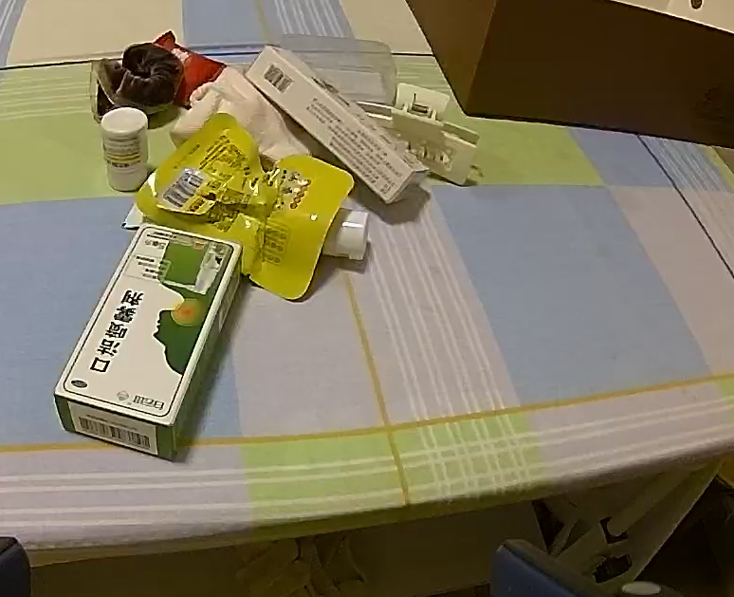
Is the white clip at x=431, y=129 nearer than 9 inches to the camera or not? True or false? false
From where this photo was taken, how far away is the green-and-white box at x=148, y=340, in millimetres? approximately 308 millimetres
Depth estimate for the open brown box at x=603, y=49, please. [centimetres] approximately 50.0 centimetres
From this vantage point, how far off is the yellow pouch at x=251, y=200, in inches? approximately 14.9 inches
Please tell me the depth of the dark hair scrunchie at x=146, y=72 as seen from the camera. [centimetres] approximately 46.3 centimetres
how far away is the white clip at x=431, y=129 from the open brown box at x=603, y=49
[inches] approximately 6.7 inches
